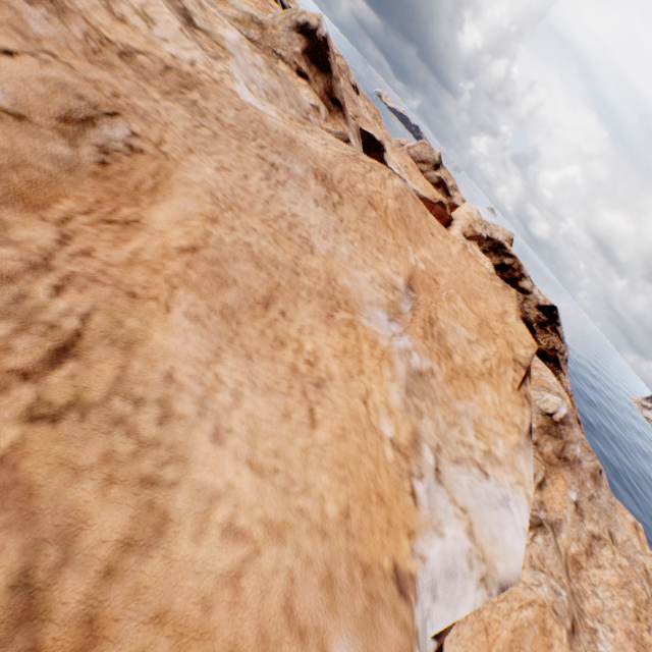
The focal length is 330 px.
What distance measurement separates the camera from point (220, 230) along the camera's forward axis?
478 centimetres

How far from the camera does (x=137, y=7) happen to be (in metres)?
6.18

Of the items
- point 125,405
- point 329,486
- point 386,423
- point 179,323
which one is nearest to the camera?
point 125,405

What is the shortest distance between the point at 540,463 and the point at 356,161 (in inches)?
823

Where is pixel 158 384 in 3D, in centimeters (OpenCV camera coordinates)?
(-143, 50, 278)

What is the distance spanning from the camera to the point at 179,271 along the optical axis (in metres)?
3.86

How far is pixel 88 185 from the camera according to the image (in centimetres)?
414

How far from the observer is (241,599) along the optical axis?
1.96 meters

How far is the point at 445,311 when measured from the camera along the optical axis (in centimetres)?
757

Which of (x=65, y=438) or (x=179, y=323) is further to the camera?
(x=179, y=323)

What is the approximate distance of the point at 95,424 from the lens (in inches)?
93.8

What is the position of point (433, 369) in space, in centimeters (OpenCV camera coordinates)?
(206, 83, 623)

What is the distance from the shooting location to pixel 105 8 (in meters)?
5.56

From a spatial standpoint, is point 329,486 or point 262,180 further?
point 262,180

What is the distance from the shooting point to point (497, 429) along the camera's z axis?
21.0 feet

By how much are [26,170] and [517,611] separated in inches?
762

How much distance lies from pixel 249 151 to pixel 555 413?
23492mm

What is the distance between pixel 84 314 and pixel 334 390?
2.82 metres

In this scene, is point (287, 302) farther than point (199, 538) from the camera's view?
Yes

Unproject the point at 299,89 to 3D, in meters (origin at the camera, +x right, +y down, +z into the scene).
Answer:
(-1.32, -11.59, 15.95)

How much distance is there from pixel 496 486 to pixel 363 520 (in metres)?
3.38

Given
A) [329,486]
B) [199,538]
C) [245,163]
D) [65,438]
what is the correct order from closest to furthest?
[199,538] → [65,438] → [329,486] → [245,163]

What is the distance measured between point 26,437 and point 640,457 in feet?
377
